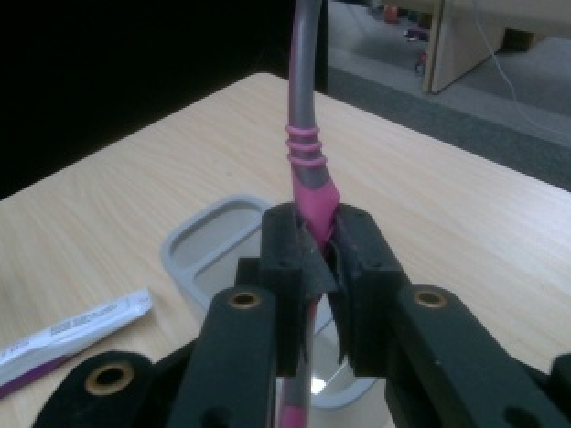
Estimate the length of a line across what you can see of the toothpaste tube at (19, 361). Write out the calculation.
Physical size ≈ 2.9 cm
Endpoints: (12, 347), (29, 379)
Size in the image = √((29 - 12)² + (379 - 347)²) = 36 px
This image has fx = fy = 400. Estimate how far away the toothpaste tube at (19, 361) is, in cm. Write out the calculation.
Depth = focal length · physical size / size in the image = 400 · 2.9 / 36 = 32.2 cm
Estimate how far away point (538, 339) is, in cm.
28.9
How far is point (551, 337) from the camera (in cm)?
28.8
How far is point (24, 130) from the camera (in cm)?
83.2
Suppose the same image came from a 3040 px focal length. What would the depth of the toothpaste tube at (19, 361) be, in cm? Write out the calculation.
Depth = focal length · physical size / size in the image = 3040 · 2.9 / 36 = 244.9 cm
